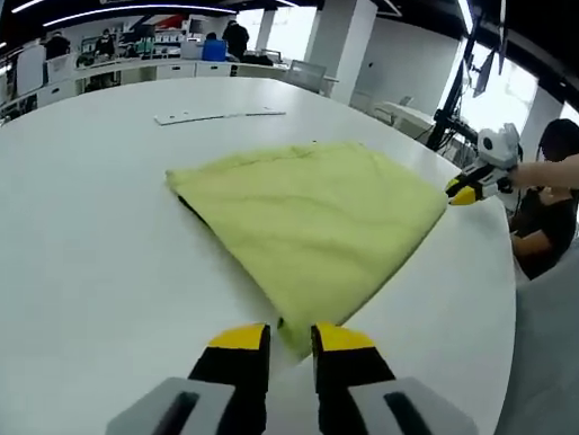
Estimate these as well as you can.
| the spot at <297, 292> or the spot at <390, 64> farther away | the spot at <390, 64> |
| the spot at <416, 292> depth | 17.9 cm |
| depth order the spot at <330, 300> vs the spot at <192, 76> - farther | the spot at <192, 76> |
| depth reading for the spot at <453, 352> | 13.4 cm |
| camera-to-spot at <451, 90> distance | 73.0 cm |
| distance between the spot at <390, 64> and the spot at <416, 292> | 540.2 cm |
